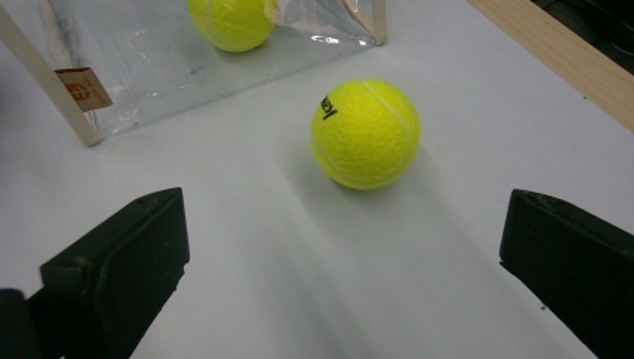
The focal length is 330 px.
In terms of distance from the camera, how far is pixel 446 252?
20.1 centimetres

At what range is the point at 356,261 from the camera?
19.6 cm

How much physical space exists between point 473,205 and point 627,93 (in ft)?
0.724

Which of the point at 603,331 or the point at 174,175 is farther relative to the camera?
the point at 174,175

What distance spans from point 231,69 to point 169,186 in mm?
110

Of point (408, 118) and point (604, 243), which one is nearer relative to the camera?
point (604, 243)

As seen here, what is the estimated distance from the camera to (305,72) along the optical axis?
0.872ft

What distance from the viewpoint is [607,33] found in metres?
1.281

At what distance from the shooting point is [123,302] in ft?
0.200

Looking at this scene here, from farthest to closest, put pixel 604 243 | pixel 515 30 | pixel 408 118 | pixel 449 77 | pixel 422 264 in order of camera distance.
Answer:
pixel 515 30
pixel 449 77
pixel 422 264
pixel 408 118
pixel 604 243

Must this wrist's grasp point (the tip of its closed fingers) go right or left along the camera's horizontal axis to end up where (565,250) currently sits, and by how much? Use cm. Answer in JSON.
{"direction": "right", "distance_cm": 4.6}

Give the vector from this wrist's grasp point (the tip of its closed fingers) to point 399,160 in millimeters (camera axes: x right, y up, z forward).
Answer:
(37, 17, 67)

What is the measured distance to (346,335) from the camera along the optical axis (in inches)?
6.97

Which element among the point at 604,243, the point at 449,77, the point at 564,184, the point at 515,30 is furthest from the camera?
the point at 515,30

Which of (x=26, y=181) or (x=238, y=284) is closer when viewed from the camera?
(x=238, y=284)

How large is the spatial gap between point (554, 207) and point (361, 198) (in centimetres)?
14.1

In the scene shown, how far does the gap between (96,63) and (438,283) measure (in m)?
0.302

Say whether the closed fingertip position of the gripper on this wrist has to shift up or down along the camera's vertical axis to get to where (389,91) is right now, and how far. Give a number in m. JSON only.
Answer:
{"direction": "up", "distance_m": 0.054}

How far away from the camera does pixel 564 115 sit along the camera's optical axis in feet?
0.846

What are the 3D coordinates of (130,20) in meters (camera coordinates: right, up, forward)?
(-0.164, 0.140, 0.285)

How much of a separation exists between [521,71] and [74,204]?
1.169ft

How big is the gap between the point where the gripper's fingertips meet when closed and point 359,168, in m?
0.068

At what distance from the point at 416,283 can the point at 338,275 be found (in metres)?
0.046

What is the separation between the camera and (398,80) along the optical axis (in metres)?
0.268

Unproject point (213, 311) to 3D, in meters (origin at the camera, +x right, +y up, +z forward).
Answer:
(-0.057, -0.074, 0.179)

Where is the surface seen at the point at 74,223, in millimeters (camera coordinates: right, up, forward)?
(-149, -27, 198)

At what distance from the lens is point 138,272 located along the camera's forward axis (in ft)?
0.215
